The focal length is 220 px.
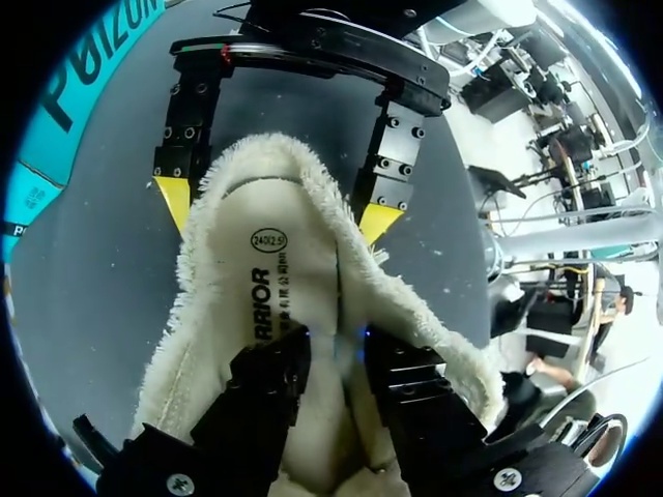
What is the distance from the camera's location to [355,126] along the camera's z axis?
5.71 inches

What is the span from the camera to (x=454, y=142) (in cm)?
18.3

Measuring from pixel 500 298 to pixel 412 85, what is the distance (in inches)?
41.60

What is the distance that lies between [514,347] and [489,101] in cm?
211.4

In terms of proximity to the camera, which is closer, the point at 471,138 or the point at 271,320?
the point at 271,320

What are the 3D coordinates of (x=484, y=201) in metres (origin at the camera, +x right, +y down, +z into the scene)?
(0.667, -0.241, 0.815)

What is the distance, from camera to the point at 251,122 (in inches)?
4.75

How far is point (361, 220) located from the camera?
0.104m

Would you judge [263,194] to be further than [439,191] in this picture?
No

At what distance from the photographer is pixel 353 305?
103mm

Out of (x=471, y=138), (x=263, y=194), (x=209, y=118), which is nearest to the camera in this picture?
(x=209, y=118)

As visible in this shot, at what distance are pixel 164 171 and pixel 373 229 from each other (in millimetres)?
102

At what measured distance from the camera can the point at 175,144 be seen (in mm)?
62

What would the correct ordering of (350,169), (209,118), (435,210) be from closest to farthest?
(209,118) → (350,169) → (435,210)

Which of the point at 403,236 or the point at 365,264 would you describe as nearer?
the point at 365,264

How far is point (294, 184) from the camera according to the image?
0.104 meters

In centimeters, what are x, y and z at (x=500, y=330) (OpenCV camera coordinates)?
(68.0, 31.9, 68.6)

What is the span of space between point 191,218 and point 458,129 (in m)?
1.812

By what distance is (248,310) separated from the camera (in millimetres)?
98

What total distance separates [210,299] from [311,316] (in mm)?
51

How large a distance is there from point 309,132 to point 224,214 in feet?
0.272

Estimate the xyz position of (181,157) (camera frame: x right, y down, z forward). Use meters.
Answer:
(-0.063, -0.039, 0.066)

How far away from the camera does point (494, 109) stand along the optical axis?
125.6cm
